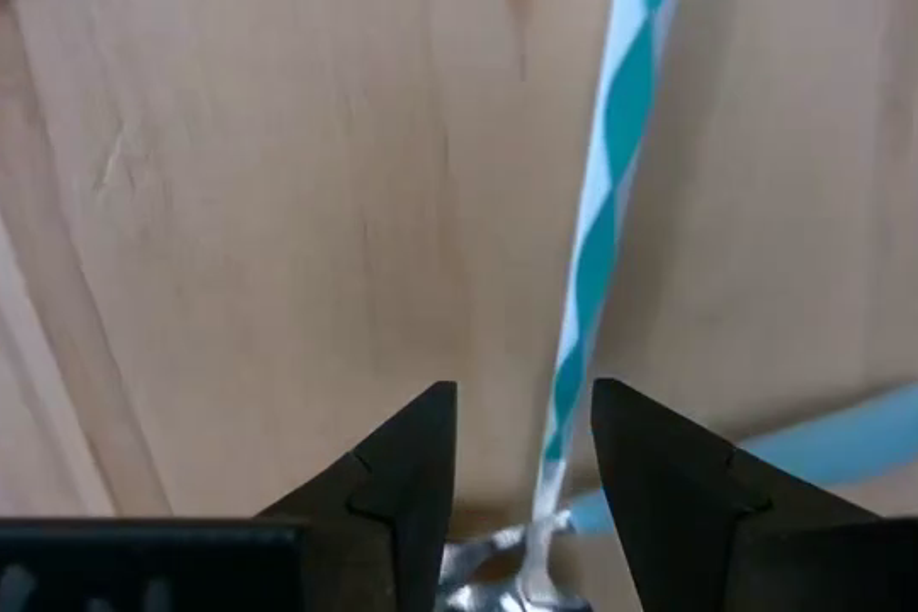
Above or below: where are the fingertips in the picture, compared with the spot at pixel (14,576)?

above

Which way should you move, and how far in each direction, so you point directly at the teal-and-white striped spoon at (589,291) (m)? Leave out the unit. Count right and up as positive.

0.011, 0.021

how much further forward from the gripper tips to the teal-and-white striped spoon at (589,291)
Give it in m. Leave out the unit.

0.009

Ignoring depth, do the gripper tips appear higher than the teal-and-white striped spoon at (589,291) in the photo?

no

